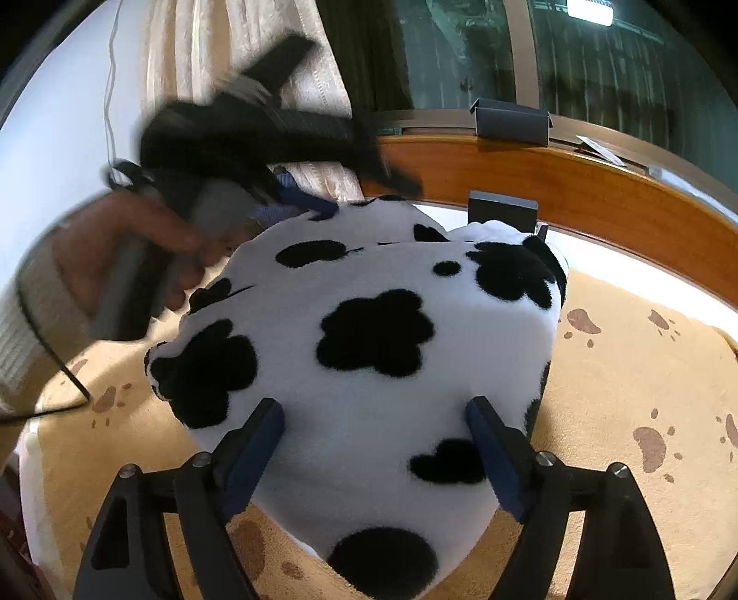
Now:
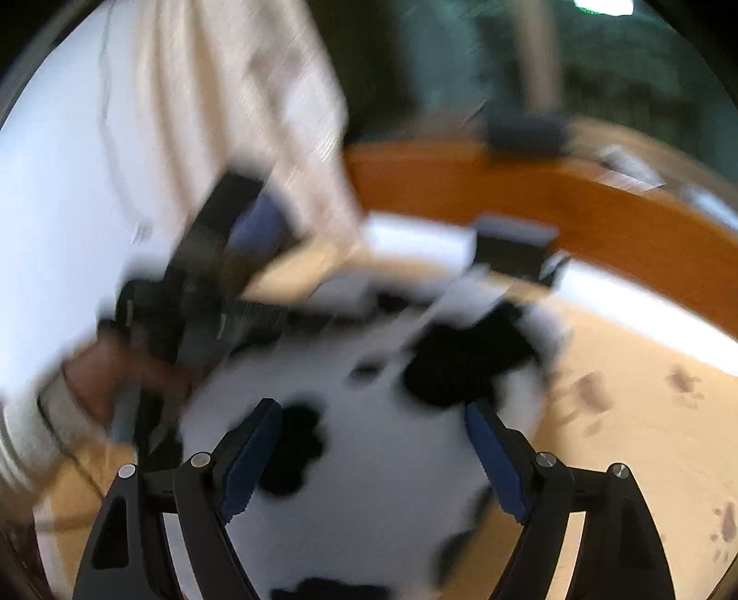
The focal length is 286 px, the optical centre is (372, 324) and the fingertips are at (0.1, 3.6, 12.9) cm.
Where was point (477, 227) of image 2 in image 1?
[470, 199]
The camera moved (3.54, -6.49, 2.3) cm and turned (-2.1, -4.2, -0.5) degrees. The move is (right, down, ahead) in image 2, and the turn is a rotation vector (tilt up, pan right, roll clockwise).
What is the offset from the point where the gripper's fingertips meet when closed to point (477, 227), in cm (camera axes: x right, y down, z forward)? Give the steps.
Same point in image 1: (470, 199)
Lens distortion: too large to triangulate
Depth ≈ 30.3 cm
Right of the camera ≈ 12.2 cm
Down from the camera ≈ -11.3 cm
Offset = (right, down, depth) - fingertips = (12.2, -11.3, 30.3) - (0.1, 3.6, 12.9) = (12.1, -14.9, 17.4) cm
Between the fingers? no
